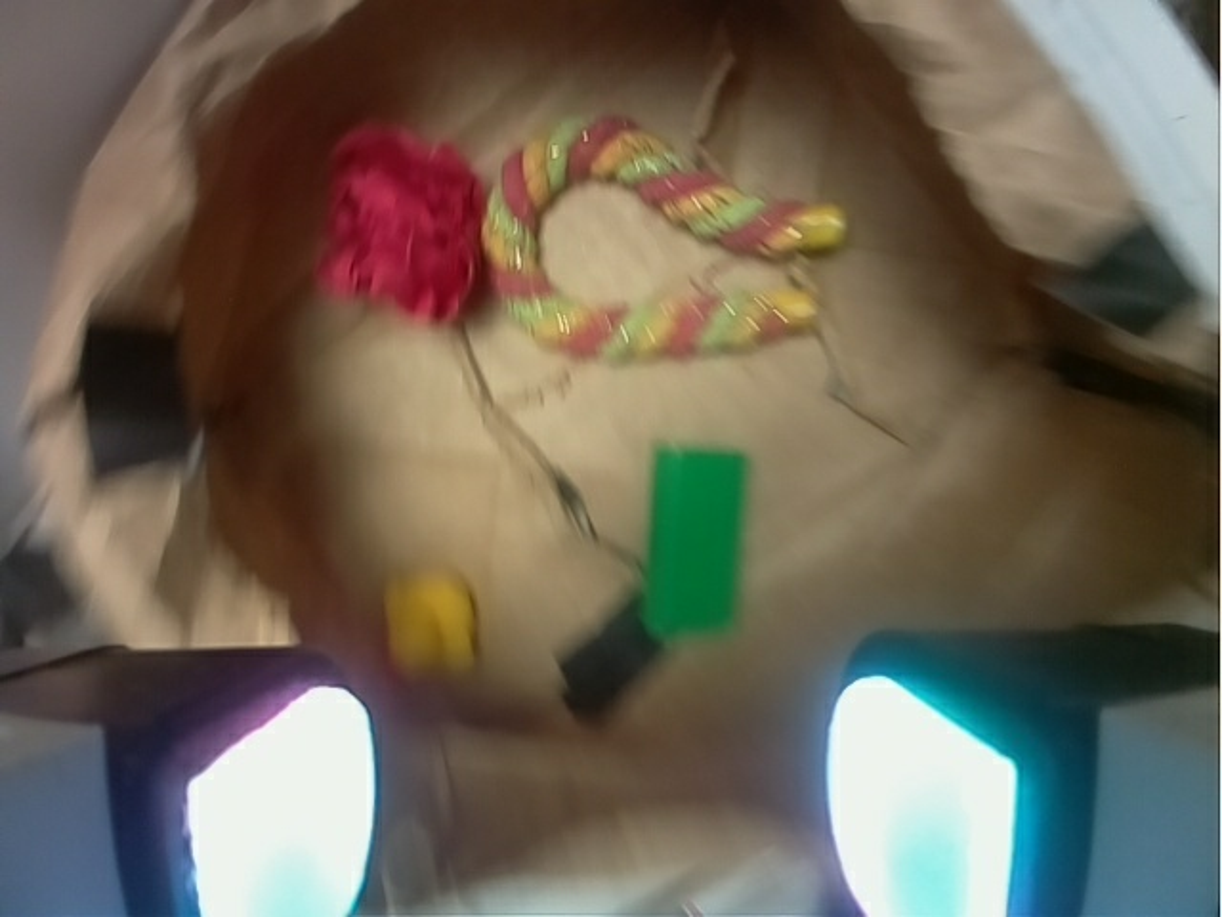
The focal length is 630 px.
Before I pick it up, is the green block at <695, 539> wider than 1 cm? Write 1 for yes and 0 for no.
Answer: 1
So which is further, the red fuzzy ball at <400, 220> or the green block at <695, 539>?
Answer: the green block
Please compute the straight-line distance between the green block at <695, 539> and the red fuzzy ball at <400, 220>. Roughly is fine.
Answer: 13 cm
